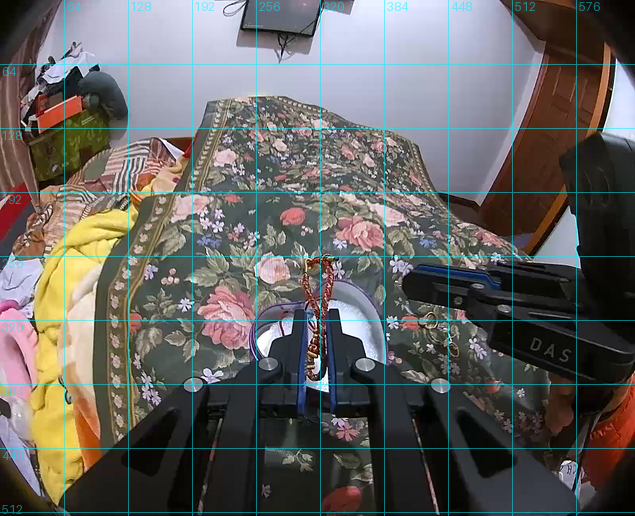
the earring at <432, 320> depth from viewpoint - 9.3 inches
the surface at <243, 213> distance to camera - 11.0 inches
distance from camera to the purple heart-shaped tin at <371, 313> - 7.5 inches
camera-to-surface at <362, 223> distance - 11.2 inches
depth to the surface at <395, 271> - 9.8 inches
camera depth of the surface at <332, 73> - 45.3 inches
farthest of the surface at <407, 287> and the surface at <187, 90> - the surface at <187, 90>
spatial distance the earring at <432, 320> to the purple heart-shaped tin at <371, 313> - 3.8 inches
